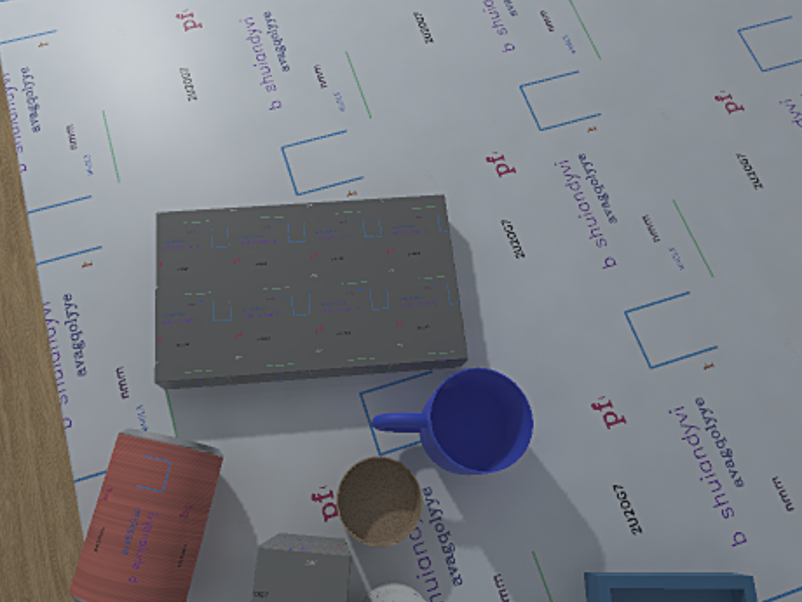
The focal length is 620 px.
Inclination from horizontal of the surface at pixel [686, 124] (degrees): 0 deg
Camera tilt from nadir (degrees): 19 deg
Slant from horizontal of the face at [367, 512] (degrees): 0 deg
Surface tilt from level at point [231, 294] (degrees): 0 deg
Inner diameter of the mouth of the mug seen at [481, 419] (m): 0.07 m
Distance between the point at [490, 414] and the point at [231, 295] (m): 0.22 m
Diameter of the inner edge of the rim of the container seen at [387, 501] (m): 0.06 m
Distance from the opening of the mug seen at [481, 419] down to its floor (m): 0.06 m
